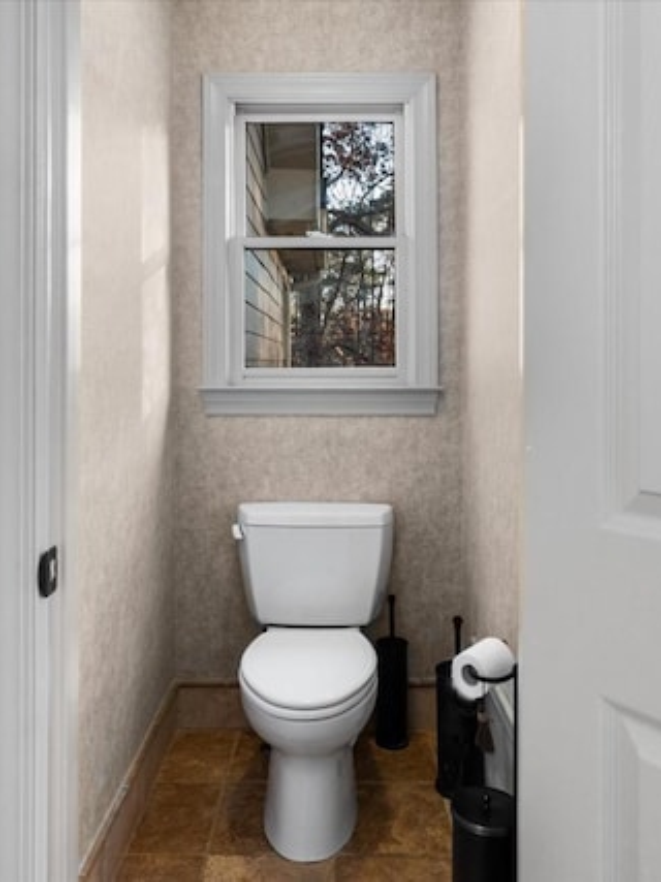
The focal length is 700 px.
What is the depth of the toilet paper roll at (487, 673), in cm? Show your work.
Edge pixels: (452, 689), (511, 648)
True span ≈ 13.1 cm
Span in the image = sqrt((511 - 452)^2 + (689 - 648)^2) = 72 px
Distance from the camera = focal length * true span / span in the image = 700 * 13.1 / 72 = 127.4 cm
